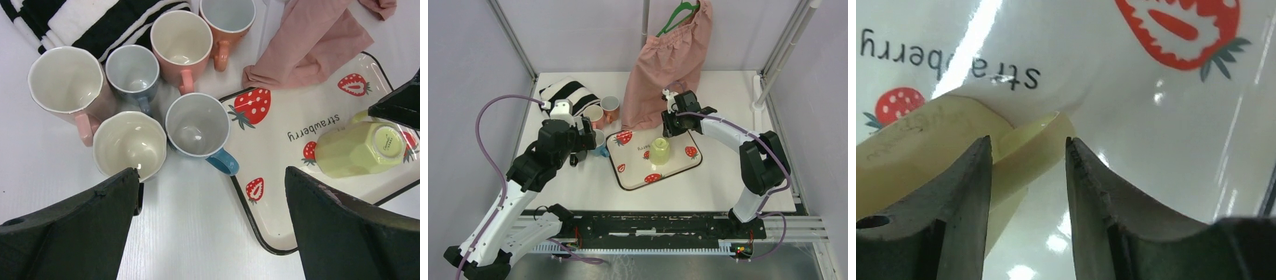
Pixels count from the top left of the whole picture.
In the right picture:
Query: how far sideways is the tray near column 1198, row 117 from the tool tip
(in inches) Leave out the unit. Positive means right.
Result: +3.3
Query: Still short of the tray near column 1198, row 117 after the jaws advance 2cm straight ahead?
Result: Yes
